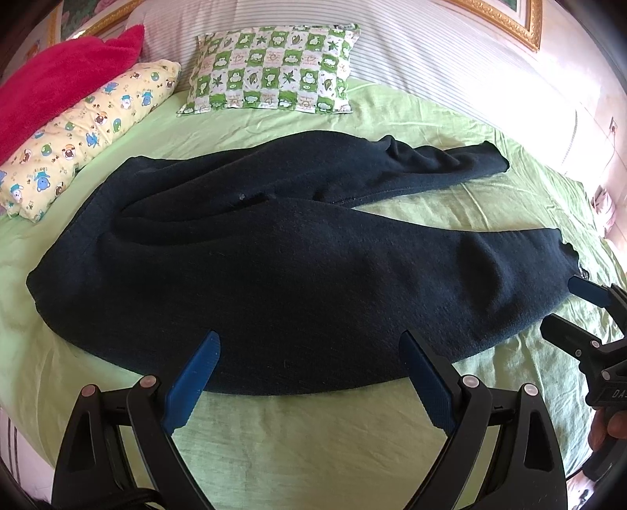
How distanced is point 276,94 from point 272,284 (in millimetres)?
406

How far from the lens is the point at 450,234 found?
0.597ft

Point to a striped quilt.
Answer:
[450, 54]

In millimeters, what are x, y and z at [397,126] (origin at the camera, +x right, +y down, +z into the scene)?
(163, -251, 371)

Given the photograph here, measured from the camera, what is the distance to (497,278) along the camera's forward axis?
14.3 cm

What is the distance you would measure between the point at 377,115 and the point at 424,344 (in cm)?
43.1

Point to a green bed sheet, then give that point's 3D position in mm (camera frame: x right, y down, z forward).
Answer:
(313, 439), at (3, 89, 99)

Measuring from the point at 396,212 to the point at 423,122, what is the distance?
31.3 cm

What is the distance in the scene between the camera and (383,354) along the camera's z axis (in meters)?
0.12

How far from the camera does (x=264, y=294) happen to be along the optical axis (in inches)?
5.68

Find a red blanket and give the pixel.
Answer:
(51,79)

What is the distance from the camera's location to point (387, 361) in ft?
0.40

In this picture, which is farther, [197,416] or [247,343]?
[247,343]

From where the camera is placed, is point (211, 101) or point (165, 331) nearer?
point (165, 331)

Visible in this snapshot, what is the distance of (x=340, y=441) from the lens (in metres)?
0.10

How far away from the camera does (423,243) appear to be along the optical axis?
174 mm

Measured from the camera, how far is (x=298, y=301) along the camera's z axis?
142mm

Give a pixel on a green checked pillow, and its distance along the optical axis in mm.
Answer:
(274, 70), 347 mm

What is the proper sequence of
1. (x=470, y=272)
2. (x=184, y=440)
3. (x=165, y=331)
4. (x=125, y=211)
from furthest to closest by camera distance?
(x=125, y=211), (x=470, y=272), (x=165, y=331), (x=184, y=440)

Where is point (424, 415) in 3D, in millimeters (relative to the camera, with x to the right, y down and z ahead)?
(67, 87, 107)

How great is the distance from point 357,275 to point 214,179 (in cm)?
14.5

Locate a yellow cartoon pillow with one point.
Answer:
[86, 133]
